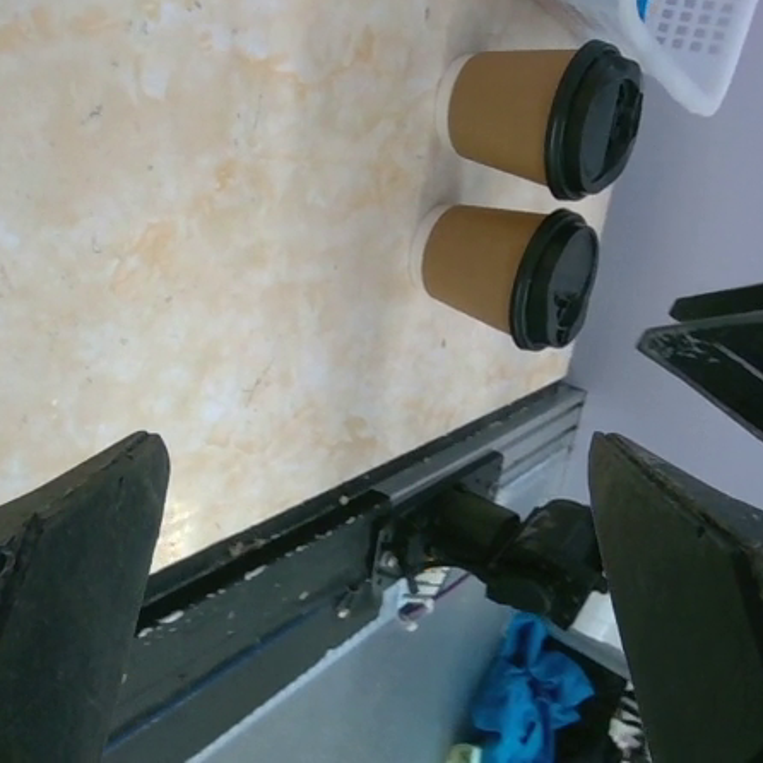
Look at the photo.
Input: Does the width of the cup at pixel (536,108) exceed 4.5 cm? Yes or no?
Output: yes
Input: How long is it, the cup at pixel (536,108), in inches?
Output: 4.6 in
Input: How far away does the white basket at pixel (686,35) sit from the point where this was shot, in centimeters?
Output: 58.2 cm
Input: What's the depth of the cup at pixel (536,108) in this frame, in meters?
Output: 0.406 m
